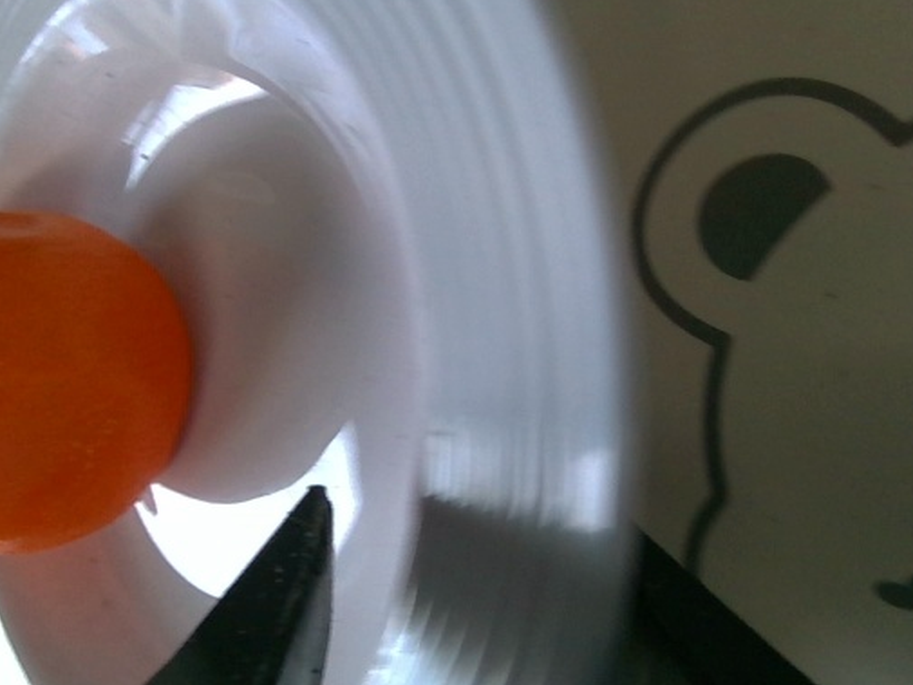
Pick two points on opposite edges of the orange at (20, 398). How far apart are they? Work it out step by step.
Real size ≈ 6.8 cm
Edge pixels: (16, 551), (25, 215)
Apparent size = √((25 - 16)² + (551 - 215)²) = 336 px
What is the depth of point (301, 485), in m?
0.14
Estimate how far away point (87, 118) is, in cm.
16.8
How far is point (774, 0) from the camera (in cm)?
9.2
